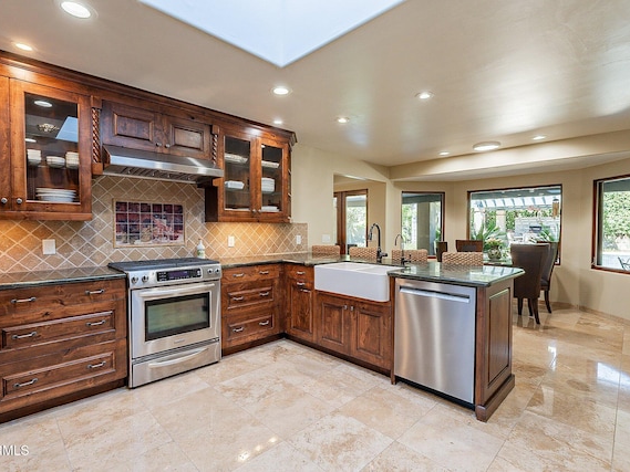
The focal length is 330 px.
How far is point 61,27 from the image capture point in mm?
1783

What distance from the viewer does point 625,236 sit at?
4.57m

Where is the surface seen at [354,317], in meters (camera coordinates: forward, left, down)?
(2.91, -0.35, 0.73)

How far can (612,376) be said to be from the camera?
9.35 feet

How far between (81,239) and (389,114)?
3.05 metres

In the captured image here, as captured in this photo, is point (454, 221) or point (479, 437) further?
point (454, 221)

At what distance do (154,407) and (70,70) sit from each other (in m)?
2.49

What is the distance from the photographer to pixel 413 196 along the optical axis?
6680 millimetres

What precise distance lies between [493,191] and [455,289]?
474 centimetres

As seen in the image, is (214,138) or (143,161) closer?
(143,161)

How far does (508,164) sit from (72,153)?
5073mm

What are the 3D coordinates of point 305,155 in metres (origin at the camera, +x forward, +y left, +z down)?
(4.47, 0.14, -1.11)

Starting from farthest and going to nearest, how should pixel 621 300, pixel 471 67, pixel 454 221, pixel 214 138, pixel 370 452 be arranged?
pixel 454 221, pixel 621 300, pixel 214 138, pixel 471 67, pixel 370 452

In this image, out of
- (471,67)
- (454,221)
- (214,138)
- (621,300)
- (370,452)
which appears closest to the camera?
(370,452)

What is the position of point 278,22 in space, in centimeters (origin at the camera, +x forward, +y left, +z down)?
(215, 24, -142)

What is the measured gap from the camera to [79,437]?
6.25 feet

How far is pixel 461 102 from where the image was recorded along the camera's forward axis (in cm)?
296

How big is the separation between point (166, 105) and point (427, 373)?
3.08 metres

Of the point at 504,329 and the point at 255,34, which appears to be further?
the point at 504,329

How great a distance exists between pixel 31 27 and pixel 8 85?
0.57m

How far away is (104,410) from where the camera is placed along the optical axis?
7.18 ft

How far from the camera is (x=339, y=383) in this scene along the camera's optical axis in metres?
2.65

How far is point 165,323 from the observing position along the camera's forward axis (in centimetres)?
266
